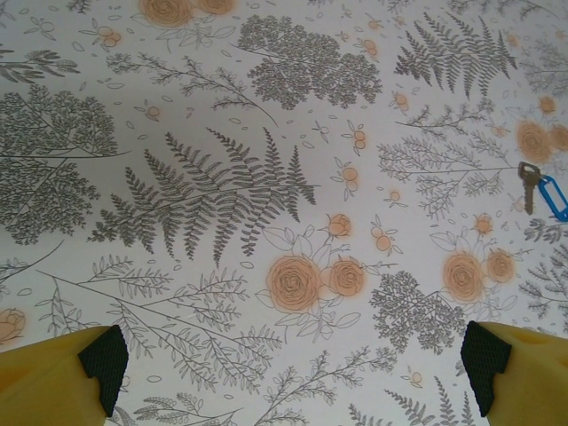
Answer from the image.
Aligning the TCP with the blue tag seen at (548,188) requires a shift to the right.
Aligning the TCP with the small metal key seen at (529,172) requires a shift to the right.
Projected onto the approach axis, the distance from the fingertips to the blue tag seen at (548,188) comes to 9.6 in.
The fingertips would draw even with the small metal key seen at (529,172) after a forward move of 9.9 in.
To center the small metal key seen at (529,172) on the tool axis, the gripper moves 9.2 in right and 1.5 in down.
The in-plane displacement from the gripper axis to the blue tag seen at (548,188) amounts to 10.0 in right and 2.1 in down.
